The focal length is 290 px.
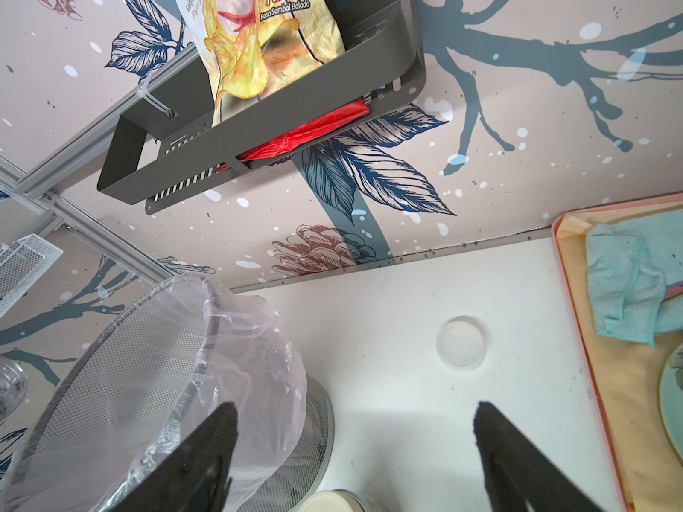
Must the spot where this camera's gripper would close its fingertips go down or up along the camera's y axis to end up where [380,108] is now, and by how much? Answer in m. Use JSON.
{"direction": "up", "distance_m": 0.168}

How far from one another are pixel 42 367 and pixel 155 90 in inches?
23.80

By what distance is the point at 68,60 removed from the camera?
43.1 centimetres

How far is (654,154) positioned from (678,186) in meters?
0.073

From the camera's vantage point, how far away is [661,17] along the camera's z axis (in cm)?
27.3

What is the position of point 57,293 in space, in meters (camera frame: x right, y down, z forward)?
(-0.617, 0.076, 0.654)

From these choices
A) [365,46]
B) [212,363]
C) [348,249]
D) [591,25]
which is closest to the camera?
[365,46]

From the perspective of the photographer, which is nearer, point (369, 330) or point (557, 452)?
point (557, 452)

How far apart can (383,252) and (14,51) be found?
649mm

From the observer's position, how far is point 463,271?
1.588 ft

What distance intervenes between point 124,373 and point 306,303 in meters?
0.319

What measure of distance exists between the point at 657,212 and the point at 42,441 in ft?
2.545

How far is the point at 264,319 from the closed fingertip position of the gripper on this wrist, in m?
0.218

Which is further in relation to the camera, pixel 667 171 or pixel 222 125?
pixel 667 171

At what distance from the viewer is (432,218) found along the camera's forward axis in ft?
1.708

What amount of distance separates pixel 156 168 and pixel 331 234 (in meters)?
0.343

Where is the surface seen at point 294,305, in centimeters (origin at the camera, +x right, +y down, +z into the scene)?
(-10.0, 10.1, 63.9)

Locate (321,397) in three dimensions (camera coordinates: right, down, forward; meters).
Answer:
(-0.030, 0.203, 0.447)

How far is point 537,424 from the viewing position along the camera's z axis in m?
0.326

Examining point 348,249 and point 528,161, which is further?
point 348,249

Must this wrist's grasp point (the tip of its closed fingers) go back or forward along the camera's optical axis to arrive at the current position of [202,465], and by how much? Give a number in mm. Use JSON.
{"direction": "back", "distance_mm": 18}

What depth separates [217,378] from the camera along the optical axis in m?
0.249

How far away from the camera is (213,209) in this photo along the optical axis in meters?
0.618

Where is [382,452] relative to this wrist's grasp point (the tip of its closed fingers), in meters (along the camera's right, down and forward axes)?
(0.052, 0.198, 0.294)

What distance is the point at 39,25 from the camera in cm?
40.3

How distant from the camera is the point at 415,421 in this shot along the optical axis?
1.280 feet

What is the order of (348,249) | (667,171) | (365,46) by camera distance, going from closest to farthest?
(365,46) → (667,171) → (348,249)
